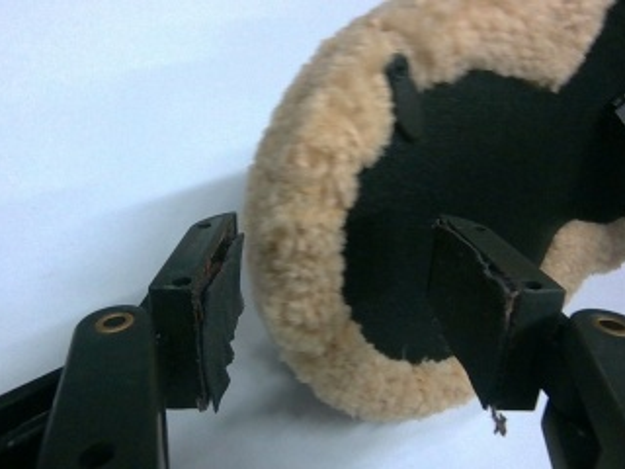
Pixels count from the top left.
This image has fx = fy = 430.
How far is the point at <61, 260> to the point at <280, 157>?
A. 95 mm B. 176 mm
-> A
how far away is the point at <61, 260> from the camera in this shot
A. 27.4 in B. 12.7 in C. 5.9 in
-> C
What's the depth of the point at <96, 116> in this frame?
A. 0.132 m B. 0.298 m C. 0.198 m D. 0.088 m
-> C
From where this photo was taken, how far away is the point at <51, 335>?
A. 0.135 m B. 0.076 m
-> A
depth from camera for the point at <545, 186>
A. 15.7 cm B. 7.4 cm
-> A
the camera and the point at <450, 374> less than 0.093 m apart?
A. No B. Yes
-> A
